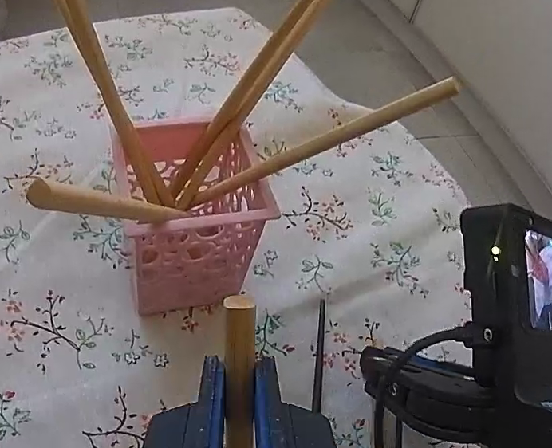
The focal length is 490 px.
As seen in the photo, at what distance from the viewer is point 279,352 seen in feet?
1.019

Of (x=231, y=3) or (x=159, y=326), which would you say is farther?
(x=231, y=3)

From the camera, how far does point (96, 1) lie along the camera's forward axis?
100.5 cm

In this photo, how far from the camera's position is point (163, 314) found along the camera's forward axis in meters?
0.309

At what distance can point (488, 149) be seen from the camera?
3.211ft

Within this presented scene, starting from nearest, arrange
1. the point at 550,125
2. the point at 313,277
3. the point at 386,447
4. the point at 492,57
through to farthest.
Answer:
the point at 386,447 < the point at 313,277 < the point at 550,125 < the point at 492,57

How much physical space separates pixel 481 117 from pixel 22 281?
37.34 inches

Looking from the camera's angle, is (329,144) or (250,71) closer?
(329,144)

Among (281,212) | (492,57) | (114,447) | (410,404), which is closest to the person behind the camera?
(410,404)

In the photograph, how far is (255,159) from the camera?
0.883 ft

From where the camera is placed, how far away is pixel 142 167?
263 mm

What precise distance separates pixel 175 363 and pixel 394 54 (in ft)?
3.396

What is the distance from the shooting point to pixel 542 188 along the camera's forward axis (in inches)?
33.64

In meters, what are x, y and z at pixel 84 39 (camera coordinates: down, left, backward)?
(-0.092, 0.092, -0.217)

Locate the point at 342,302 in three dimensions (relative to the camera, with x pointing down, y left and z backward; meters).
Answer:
(0.055, -0.048, -0.345)

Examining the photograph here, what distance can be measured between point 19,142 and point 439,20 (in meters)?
0.935

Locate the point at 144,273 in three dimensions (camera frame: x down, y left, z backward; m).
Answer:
(0.027, 0.072, -0.261)

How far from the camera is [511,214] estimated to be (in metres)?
0.192

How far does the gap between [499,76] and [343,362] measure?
78.6 centimetres

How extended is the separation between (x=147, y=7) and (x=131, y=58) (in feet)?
2.248

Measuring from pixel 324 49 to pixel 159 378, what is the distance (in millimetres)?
941

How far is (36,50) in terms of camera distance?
0.427 meters

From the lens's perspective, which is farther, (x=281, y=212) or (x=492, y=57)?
(x=492, y=57)
